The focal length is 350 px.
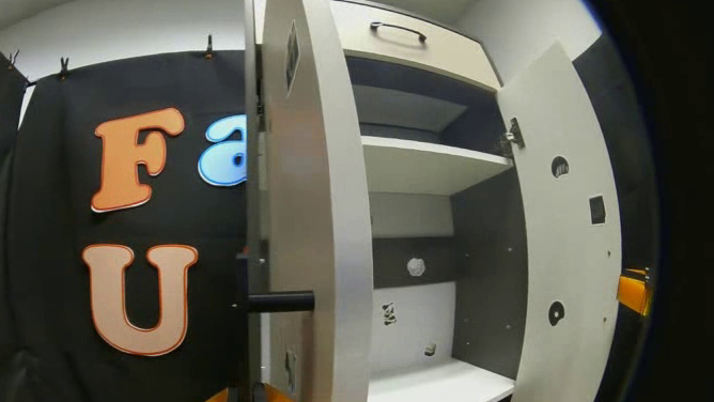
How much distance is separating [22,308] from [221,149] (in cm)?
57.5

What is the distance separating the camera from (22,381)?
0.342m

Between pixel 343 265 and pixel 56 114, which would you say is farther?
pixel 56 114

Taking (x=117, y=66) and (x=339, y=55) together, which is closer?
(x=339, y=55)

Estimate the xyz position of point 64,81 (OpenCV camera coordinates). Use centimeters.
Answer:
(-64.5, -36.3, 54.3)

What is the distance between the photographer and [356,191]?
110mm

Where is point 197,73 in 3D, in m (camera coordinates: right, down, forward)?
(-0.326, -0.336, 0.652)

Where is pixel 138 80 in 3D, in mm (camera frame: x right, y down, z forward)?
(-455, -328, 606)

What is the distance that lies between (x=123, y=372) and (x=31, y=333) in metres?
0.237

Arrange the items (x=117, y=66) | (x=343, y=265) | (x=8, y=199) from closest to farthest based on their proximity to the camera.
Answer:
(x=343, y=265) → (x=8, y=199) → (x=117, y=66)

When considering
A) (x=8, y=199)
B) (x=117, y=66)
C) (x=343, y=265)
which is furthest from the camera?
(x=117, y=66)

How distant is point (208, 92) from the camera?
0.646 m

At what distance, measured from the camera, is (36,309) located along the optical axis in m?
0.418

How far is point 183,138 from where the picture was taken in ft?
1.967

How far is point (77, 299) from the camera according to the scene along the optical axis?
45.8 cm

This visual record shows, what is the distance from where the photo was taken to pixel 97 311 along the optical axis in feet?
1.506

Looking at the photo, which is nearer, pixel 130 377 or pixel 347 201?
pixel 347 201

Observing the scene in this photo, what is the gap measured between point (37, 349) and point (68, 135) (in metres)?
0.539

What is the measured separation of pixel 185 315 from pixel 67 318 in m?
0.256

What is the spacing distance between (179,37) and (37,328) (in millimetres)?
920

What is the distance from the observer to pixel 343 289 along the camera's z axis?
3.97 inches

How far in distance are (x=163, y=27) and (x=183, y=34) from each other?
0.358 feet

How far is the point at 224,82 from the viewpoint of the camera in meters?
0.664
